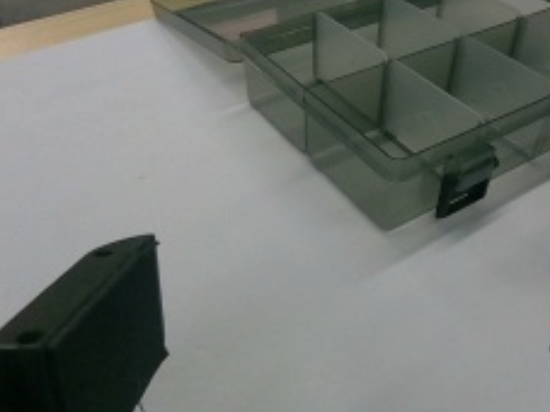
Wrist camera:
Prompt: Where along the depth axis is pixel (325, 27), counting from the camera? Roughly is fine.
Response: Roughly 28 cm.

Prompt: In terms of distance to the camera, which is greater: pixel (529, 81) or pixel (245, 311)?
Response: Pixel (529, 81), by depth.

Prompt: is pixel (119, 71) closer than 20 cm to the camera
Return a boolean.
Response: False

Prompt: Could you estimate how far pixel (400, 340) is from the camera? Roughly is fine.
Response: Close to 19 cm.

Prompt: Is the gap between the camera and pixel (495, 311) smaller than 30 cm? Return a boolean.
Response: True

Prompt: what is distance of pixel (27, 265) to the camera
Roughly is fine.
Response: It's roughly 22 cm from the lens.

